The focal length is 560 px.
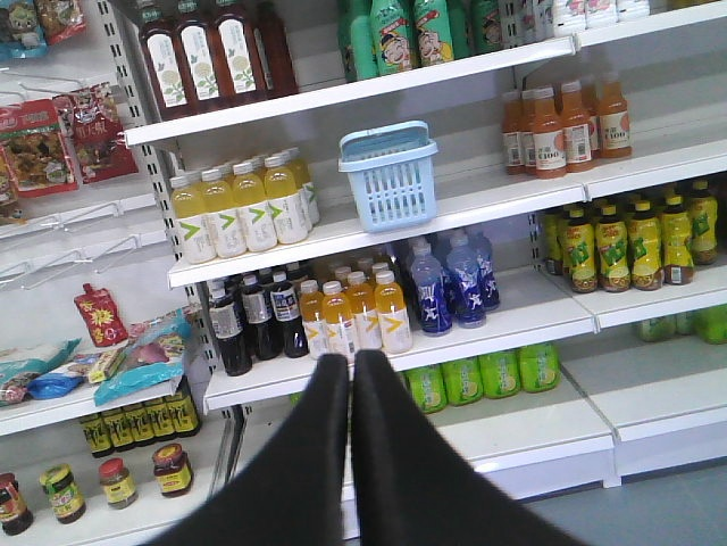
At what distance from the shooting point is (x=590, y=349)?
1.571 metres

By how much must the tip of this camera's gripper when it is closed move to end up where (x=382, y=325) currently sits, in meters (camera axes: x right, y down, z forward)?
(0.071, 0.136, 1.120)

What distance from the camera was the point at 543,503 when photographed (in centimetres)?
129.5

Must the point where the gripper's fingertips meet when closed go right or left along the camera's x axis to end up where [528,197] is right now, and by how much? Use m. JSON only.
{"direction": "right", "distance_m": 0.368}

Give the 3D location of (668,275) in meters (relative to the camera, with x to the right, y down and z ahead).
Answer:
(0.726, 0.056, 1.287)

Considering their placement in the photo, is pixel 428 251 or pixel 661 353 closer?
pixel 428 251

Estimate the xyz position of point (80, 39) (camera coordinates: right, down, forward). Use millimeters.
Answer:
(-649, -510, 1355)

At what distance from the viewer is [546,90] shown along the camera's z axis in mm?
1216

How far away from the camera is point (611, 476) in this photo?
4.248ft

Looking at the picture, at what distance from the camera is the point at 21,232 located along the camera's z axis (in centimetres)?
140.7

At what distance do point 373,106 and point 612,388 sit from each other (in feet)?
3.015

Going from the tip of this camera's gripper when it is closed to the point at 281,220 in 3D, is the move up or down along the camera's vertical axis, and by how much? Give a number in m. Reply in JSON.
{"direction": "up", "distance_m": 0.094}

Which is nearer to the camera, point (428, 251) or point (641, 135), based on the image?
point (428, 251)

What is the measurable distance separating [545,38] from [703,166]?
42.1 cm

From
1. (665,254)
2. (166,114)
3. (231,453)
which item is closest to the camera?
(166,114)

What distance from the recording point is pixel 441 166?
147.5 centimetres

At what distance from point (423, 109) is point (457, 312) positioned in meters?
0.526

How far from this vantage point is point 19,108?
1.309 meters

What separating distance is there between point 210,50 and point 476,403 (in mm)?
1046

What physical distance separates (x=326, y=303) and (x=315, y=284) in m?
0.061

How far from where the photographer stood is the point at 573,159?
4.137ft

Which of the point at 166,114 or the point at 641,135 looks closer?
the point at 166,114

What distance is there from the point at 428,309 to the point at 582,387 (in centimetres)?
47.4

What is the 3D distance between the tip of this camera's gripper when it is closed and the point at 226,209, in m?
1.062

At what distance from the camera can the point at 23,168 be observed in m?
1.343

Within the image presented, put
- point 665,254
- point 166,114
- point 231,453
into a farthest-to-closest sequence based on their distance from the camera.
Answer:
point 231,453 → point 665,254 → point 166,114

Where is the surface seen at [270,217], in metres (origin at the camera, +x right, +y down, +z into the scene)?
(-0.164, -0.069, 1.162)
